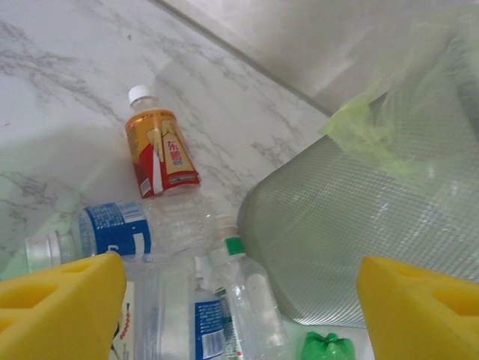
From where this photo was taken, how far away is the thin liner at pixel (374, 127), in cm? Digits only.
22.3
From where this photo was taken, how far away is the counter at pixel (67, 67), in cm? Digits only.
33.4
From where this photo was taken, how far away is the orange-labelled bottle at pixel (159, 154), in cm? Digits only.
29.7
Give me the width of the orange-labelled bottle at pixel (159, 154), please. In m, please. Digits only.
0.056
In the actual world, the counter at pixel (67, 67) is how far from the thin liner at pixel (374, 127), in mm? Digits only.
333
